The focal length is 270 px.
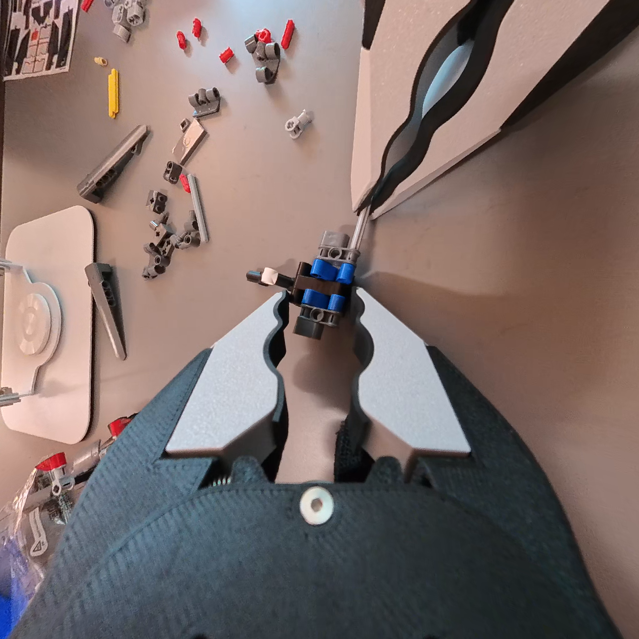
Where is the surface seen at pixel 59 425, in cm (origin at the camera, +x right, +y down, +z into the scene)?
(-25.1, 10.2, 25.9)

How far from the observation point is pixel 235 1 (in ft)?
0.644

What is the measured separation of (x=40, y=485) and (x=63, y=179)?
0.304m

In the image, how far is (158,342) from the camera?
0.215m

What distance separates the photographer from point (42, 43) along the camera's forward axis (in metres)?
0.304

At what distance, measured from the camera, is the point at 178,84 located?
217mm

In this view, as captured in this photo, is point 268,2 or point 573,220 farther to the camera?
point 268,2

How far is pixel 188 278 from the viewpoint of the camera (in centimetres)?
20.6

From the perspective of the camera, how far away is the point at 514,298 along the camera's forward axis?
0.125 meters

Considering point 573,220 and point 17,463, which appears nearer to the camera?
point 573,220

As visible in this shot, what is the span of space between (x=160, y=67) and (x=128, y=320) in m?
0.216

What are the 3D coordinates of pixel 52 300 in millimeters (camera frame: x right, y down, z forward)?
(-263, -19, 264)

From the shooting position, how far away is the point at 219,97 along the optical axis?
0.647 ft

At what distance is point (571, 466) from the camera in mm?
114

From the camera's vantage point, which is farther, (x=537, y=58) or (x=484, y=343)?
(x=484, y=343)

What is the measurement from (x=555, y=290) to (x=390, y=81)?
11.0cm

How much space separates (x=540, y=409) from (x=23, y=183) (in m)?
0.521

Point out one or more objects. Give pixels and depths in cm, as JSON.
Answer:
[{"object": "table", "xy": [276, 166], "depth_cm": 17.8}]
